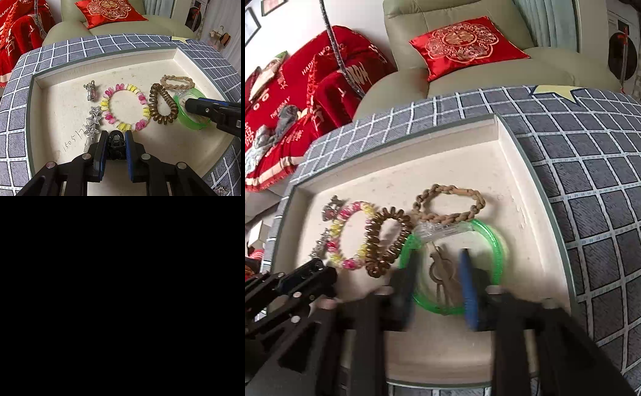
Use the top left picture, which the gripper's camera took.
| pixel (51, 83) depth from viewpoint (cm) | 16.9 |
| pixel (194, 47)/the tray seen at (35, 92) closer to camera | tray seen at (35, 92) |
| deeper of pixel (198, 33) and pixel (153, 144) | pixel (198, 33) |
